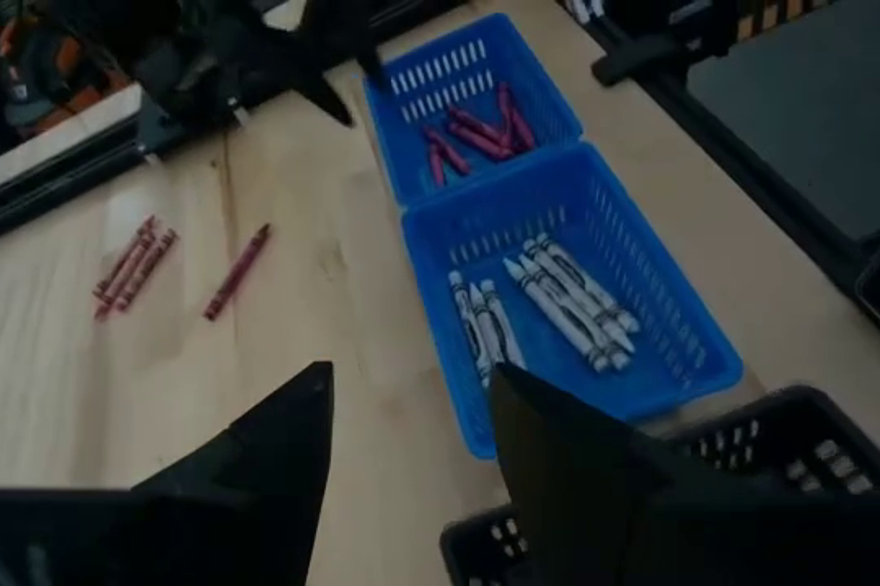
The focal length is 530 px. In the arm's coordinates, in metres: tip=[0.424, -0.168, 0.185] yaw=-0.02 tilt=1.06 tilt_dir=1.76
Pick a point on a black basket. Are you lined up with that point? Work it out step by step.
Black basket: at (786, 441)
Where the gripper would land, going straight down: (531, 569)
Error right in the picture ≈ 0.110 m
Error up in the picture ≈ 0.032 m
Picture right, in the arm's axes = (cos(yaw), sin(yaw)) = (cos(-0.02), sin(-0.02)) = (1.000, -0.020)
Picture up, in the arm's axes = (-sin(yaw), cos(yaw)) = (0.020, 1.000)
Move = error right × picture right + error up × picture up = 0.110 × (1.000, -0.020) + 0.032 × (0.020, 1.000) = (0.111, 0.030) m
New position = tip + move = (0.424, -0.168) + (0.111, 0.030) = (0.535, -0.138) m
Distance to move = √(0.111² + 0.030²) = 0.115 m
Lined up (within 0.02 m)? 0.115 ≥ 0.02, so no
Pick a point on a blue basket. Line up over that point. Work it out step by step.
Blue basket: at (558, 196)
Where the gripper would land, going straight down: (531, 569)
Error right in the picture ≈ 0.056 m
Error up in the picture ≈ 0.187 m
Picture right, in the arm's axes = (cos(yaw), sin(yaw)) = (cos(-0.02), sin(-0.02)) = (1.000, -0.020)
Picture up, in the arm's axes = (-sin(yaw), cos(yaw)) = (0.020, 1.000)
Move = error right × picture right + error up × picture up = 0.056 × (1.000, -0.020) + 0.187 × (0.020, 1.000) = (0.060, 0.186) m
New position = tip + move = (0.424, -0.168) + (0.060, 0.186) = (0.484, 0.018) m
Distance to move = √(0.060² + 0.186²) = 0.195 m
Lined up already (within 0.02 m)? 0.195 ≥ 0.02, so no
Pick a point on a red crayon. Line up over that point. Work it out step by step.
Red crayon: at (255, 246)
Where the gripper would land, going straight down: (531, 569)
Error right in the picture ≈ -0.169 m
Error up in the picture ≈ 0.244 m
Picture right, in the arm's axes = (cos(yaw), sin(yaw)) = (cos(-0.02), sin(-0.02)) = (1.000, -0.020)
Picture up, in the arm's axes = (-sin(yaw), cos(yaw)) = (0.020, 1.000)
Move = error right × picture right + error up × picture up = -0.169 × (1.000, -0.020) + 0.244 × (0.020, 1.000) = (-0.164, 0.247) m
New position = tip + move = (0.424, -0.168) + (-0.164, 0.247) = (0.260, 0.079) m
Distance to move = √((-0.164)² + 0.247²) = 0.296 m
Lined up already (within 0.02 m)? 0.296 ≥ 0.02, so no
